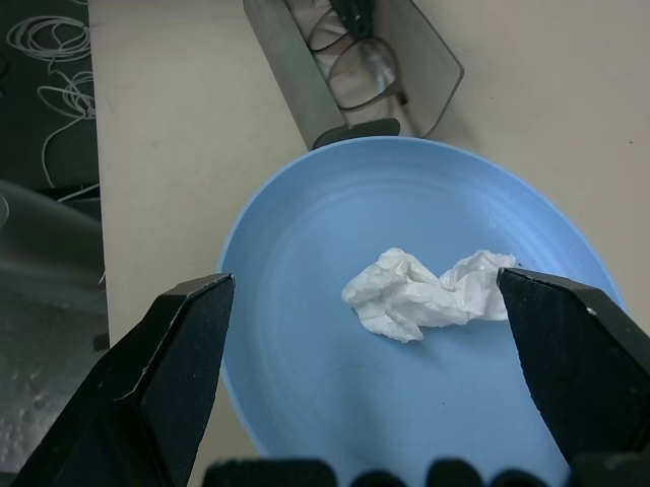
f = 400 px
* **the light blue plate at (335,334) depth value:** 18 centimetres
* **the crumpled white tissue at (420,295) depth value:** 17 centimetres
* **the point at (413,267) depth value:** 18 centimetres
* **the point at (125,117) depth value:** 24 centimetres
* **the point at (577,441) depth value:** 7 centimetres
